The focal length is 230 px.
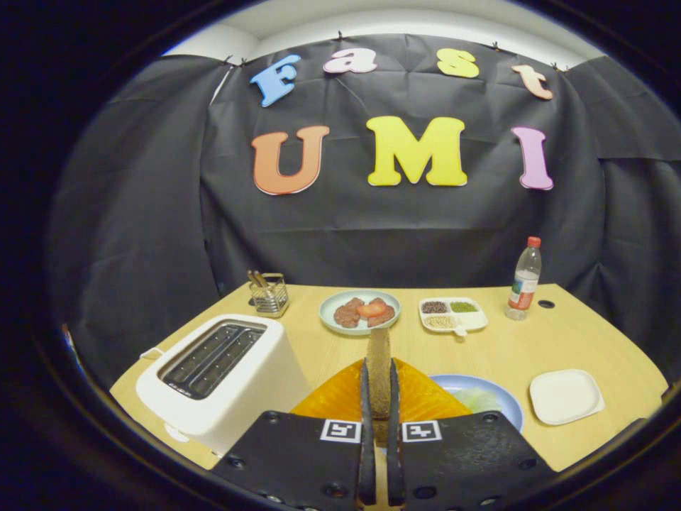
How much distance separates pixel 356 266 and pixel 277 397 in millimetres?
660

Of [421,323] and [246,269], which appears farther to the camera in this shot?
[246,269]

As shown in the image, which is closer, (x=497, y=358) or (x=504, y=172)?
(x=497, y=358)

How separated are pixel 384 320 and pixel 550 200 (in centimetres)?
83.4

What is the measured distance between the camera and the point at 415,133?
2.218 feet

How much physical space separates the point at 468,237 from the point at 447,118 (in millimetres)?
534

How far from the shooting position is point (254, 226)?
2.764 ft

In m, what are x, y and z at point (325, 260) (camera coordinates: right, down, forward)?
(-0.057, 0.022, 0.847)

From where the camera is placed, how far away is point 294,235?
33.00 inches

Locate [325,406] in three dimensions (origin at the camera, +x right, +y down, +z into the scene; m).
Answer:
(-0.011, 0.072, 0.076)

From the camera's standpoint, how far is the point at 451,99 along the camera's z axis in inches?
23.33

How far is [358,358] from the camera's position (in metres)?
0.39

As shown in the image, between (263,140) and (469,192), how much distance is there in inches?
32.54

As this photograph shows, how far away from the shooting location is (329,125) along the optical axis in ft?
2.39

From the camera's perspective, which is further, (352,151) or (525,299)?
(352,151)

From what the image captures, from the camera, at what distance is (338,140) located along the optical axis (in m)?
0.74

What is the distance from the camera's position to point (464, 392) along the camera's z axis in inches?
9.48

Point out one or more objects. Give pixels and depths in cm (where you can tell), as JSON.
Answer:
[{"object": "orange striped mat", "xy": [418, 397], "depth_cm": 7.7}, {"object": "white tray", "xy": [565, 396]}, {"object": "pale wood worktop", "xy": [566, 341], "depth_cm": 27.5}, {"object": "bread", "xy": [378, 355]}, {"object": "toaster", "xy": [218, 383]}, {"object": "bottle", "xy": [525, 280], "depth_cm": 39.3}]
